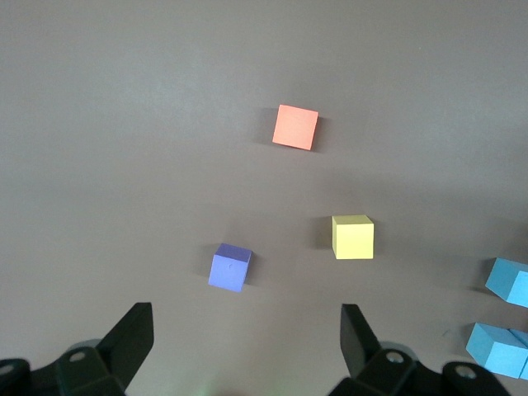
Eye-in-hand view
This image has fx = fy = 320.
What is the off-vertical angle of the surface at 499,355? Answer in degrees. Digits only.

90

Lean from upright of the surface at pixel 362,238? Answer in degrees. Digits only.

90

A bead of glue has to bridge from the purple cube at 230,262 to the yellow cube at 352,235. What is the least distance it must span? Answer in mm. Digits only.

146

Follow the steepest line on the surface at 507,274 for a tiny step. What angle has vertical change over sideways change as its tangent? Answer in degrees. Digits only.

90

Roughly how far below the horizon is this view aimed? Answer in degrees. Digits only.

78

